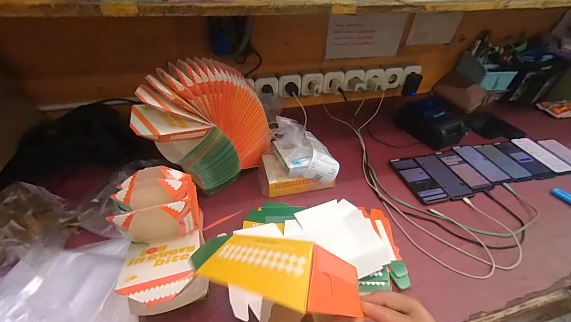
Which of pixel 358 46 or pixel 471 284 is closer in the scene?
pixel 471 284

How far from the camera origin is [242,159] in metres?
0.662

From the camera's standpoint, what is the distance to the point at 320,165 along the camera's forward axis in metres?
0.610

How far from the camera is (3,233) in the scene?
1.538 ft

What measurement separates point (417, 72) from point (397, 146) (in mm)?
411

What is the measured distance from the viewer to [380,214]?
1.965ft

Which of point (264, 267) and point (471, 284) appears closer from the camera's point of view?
point (264, 267)

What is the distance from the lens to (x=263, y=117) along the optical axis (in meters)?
0.630

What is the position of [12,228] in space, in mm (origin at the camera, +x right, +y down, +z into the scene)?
(-513, 127, 474)

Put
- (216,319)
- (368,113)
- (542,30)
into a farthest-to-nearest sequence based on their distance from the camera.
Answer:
1. (542,30)
2. (368,113)
3. (216,319)

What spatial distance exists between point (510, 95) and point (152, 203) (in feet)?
4.583

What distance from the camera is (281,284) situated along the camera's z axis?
0.176 metres

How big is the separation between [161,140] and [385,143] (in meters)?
0.661

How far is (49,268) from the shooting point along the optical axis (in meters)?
0.460

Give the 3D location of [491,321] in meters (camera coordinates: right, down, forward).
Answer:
(0.363, 0.282, 0.445)

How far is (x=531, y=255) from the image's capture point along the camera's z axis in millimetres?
526

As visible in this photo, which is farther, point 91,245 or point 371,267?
point 91,245

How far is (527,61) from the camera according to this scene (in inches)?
39.94

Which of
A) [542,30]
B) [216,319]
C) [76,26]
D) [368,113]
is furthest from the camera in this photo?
[542,30]

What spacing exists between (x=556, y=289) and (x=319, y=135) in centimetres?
65.2

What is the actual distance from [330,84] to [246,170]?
48.6 cm

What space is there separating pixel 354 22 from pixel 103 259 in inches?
37.52

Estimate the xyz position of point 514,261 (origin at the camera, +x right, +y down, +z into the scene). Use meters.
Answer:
(0.473, 0.208, 0.522)
